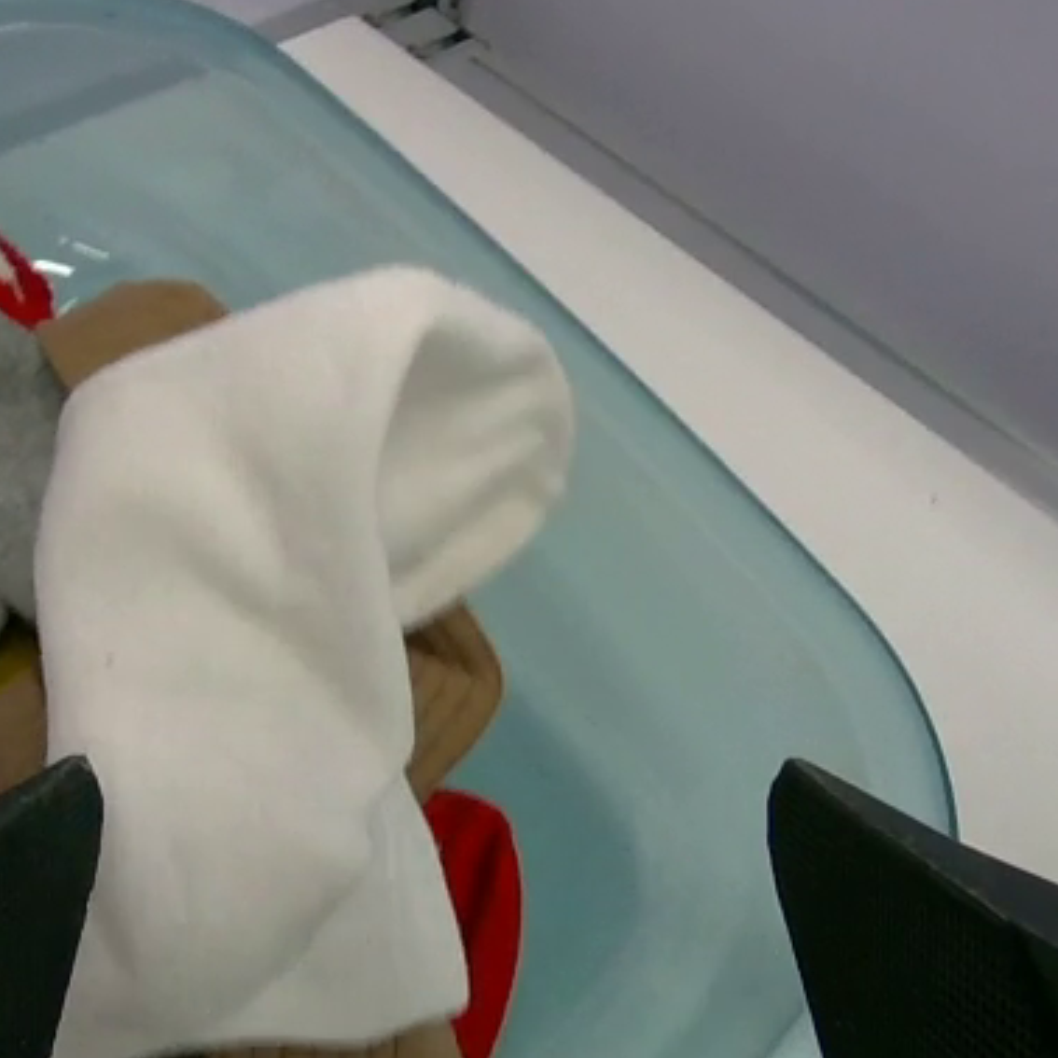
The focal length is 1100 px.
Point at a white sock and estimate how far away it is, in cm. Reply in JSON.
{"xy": [292, 480], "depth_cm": 16.9}
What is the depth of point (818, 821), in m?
0.136
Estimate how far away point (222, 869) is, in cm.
16.0
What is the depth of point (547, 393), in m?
0.220
